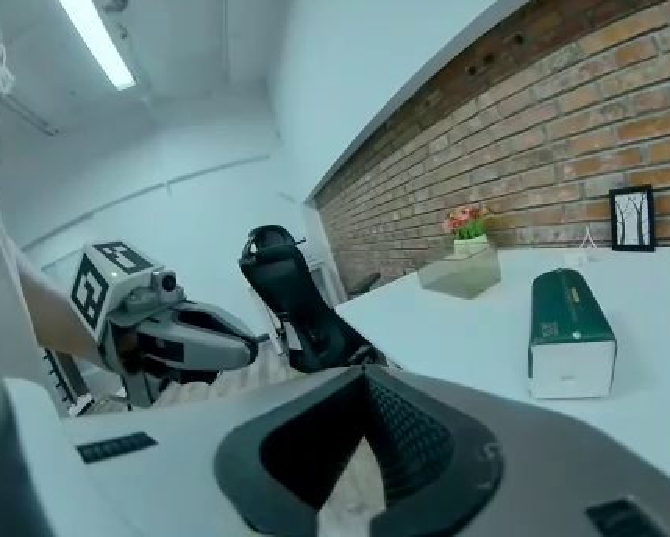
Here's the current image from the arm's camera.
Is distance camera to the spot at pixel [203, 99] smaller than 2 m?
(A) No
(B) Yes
(A) No

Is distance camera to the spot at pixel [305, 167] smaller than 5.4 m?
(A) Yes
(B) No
(A) Yes

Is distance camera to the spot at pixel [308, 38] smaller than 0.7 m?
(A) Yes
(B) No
(B) No

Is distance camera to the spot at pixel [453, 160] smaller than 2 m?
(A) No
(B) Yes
(B) Yes

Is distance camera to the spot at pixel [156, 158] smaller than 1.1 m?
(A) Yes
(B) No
(B) No

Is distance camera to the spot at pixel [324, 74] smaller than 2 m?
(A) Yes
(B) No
(A) Yes

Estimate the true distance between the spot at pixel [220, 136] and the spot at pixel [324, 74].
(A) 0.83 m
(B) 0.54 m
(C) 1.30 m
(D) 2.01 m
(D) 2.01 m

